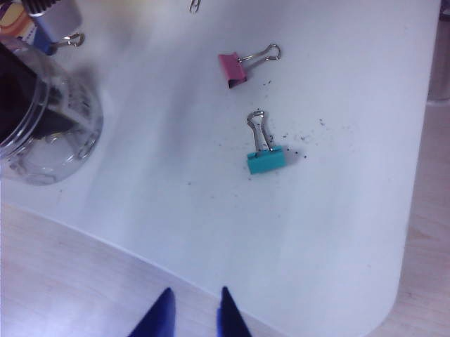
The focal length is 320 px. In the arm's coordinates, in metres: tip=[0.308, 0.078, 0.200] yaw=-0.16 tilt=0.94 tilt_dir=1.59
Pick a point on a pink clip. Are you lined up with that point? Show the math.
Pink clip: pixel (235, 69)
Spot straight below the gripper: (259, 292)
Offset right in the picture ≈ -0.015 m
Offset up in the picture ≈ 0.165 m
Picture right, in the arm's axes = (cos(yaw), sin(yaw)) = (cos(-0.16), sin(-0.16)) = (0.987, -0.159)
Picture up, in the arm's axes = (-sin(yaw), cos(yaw)) = (0.159, 0.987)
Move = offset right × picture right + offset up × picture up = -0.015 × (0.987, -0.159) + 0.165 × (0.159, 0.987) = (0.011, 0.165) m
Goal = tip + move = (0.308, 0.078) + (0.011, 0.165) = (0.319, 0.243) m
Length of the move = √(0.011² + 0.165²) = 0.165 m
Lined up (within 0.02 m)? 0.165 ≥ 0.02, so no
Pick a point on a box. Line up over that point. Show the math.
Box: pixel (42, 119)
Spot straight below the gripper: (259, 292)
Offset right in the picture ≈ -0.135 m
Offset up in the picture ≈ 0.104 m
Picture right, in the arm's axes = (cos(yaw), sin(yaw)) = (cos(-0.16), sin(-0.16)) = (0.987, -0.159)
Picture up, in the arm's axes = (-sin(yaw), cos(yaw)) = (0.159, 0.987)
Move = offset right × picture right + offset up × picture up = -0.135 × (0.987, -0.159) + 0.104 × (0.159, 0.987) = (-0.117, 0.124) m
Goal = tip + move = (0.308, 0.078) + (-0.117, 0.124) = (0.191, 0.202) m
Length of the move = √((-0.117)² + 0.124²) = 0.170 m
Lined up to begin with (within 0.02 m)? 0.170 ≥ 0.02, so no
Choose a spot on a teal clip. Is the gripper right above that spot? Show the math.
Teal clip: pixel (266, 158)
Spot straight below the gripper: (259, 292)
Offset right in the picture ≈ 0.008 m
Offset up in the picture ≈ 0.086 m
Picture right, in the arm's axes = (cos(yaw), sin(yaw)) = (cos(-0.16), sin(-0.16)) = (0.987, -0.159)
Picture up, in the arm's axes = (-sin(yaw), cos(yaw)) = (0.159, 0.987)
Move = offset right × picture right + offset up × picture up = 0.008 × (0.987, -0.159) + 0.086 × (0.159, 0.987) = (0.022, 0.084) m
Goal = tip + move = (0.308, 0.078) + (0.022, 0.084) = (0.330, 0.162) m
Length of the move = √(0.022² + 0.084²) = 0.087 m
Lined up (within 0.02 m)? 0.087 ≥ 0.02, so no
